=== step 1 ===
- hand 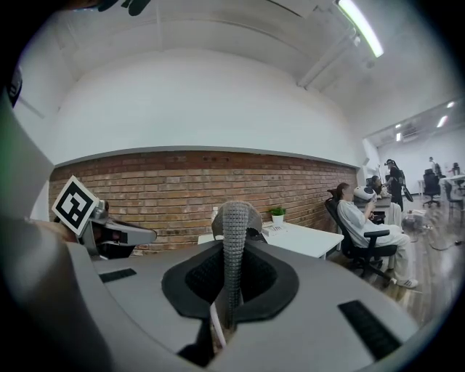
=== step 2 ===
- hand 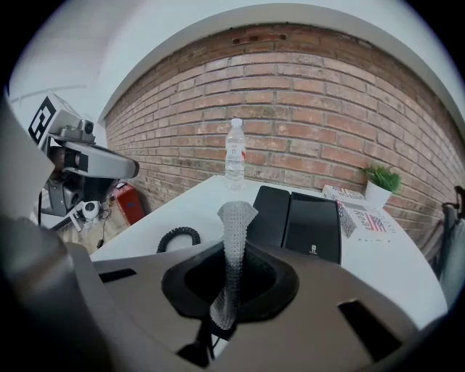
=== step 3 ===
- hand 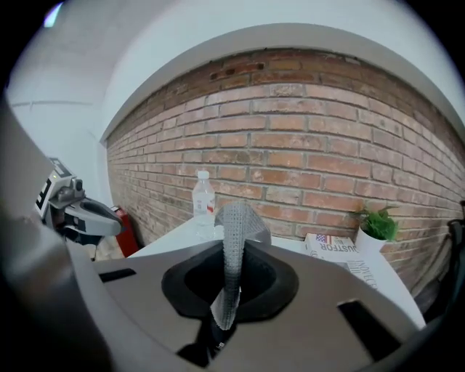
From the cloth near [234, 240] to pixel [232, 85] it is 0.494 m.
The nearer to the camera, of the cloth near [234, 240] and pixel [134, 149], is the cloth near [234, 240].
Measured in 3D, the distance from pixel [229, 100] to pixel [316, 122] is 0.310 m.
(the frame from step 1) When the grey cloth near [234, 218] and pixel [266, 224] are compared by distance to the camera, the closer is the grey cloth near [234, 218].
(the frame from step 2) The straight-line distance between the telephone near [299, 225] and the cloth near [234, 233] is 0.086 m.
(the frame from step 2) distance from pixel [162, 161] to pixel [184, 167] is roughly 0.214 m
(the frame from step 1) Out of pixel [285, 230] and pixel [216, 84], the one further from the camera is pixel [216, 84].
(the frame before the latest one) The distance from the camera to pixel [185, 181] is 0.636 m.
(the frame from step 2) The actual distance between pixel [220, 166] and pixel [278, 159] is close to 0.259 m.
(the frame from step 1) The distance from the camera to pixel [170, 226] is 0.766 m.
